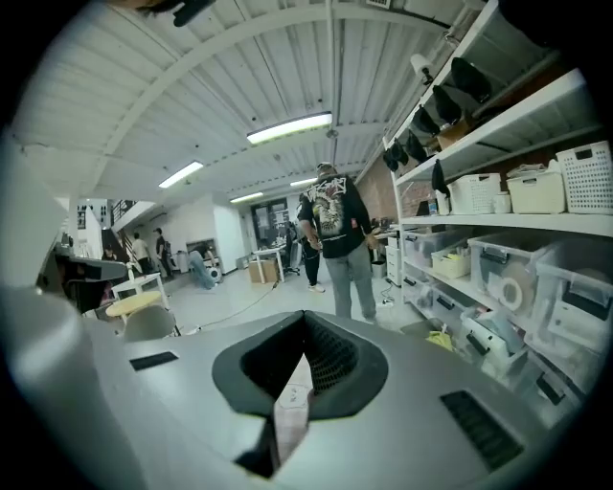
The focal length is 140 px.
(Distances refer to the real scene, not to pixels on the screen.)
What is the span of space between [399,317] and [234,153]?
377.7cm

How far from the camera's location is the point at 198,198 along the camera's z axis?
407.3 cm

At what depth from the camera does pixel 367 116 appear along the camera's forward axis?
1.905 metres

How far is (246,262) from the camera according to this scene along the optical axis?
5042mm

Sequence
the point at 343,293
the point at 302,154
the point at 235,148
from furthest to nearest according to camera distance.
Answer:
the point at 302,154 > the point at 235,148 > the point at 343,293

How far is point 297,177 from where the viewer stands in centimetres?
432.0

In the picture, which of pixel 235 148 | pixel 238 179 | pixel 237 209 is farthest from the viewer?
pixel 237 209

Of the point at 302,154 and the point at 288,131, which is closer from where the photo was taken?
the point at 288,131

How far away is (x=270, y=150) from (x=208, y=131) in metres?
1.232

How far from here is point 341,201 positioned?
1038 millimetres

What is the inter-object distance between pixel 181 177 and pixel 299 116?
2.331 meters

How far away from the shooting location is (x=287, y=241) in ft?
10.275

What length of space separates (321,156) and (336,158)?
46.0cm

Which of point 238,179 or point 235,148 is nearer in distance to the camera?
point 235,148

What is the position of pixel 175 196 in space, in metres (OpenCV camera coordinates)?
(-4.121, -1.445, 3.558)

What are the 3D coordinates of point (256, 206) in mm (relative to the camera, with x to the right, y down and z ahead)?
(-1761, -1276, 4895)

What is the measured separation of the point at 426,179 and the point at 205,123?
2.912 m

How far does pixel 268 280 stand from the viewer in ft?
10.189

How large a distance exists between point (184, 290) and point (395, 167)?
5.035 metres

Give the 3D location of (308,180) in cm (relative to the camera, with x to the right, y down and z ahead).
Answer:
(8.2, -178.4, 398.0)

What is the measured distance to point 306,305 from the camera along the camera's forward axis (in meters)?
1.929

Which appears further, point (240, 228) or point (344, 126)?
point (240, 228)

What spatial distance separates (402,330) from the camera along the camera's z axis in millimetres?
877
